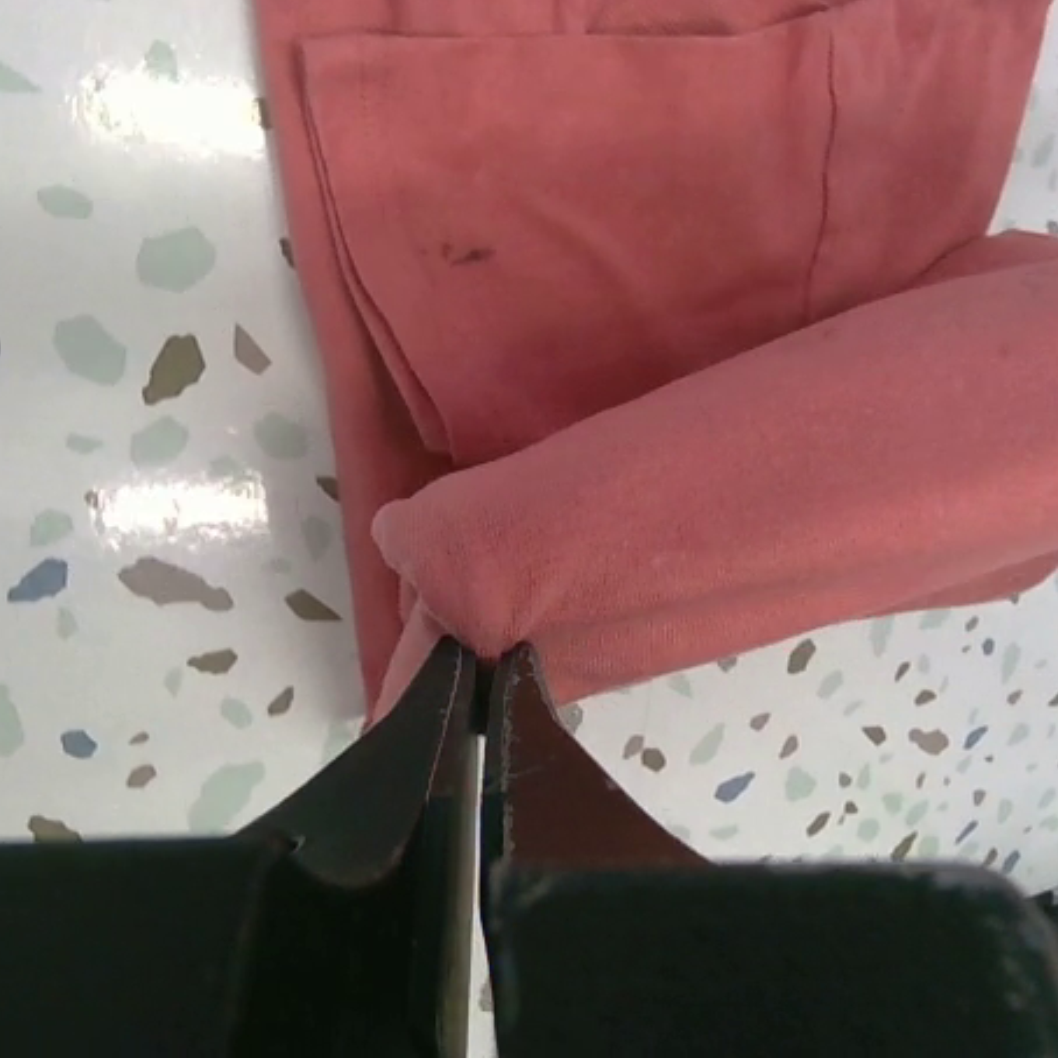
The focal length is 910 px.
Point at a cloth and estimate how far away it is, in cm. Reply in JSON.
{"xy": [924, 450], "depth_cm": 17.0}
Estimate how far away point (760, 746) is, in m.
0.374
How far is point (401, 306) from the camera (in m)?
0.251
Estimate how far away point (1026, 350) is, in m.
0.184
